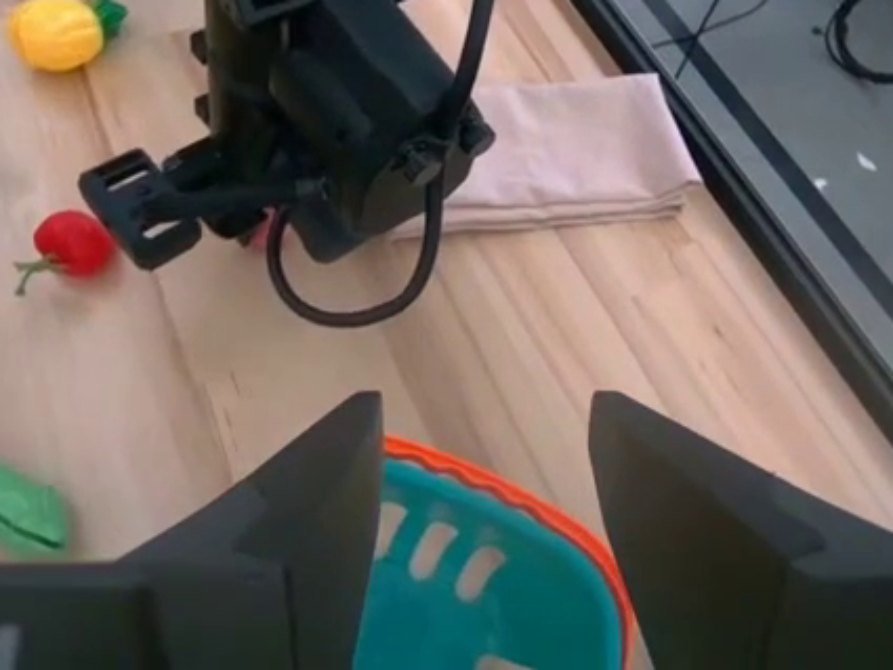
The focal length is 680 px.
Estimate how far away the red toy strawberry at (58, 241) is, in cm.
37.9
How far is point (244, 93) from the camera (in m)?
0.285
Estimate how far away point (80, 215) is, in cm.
39.2
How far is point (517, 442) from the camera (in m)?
0.401
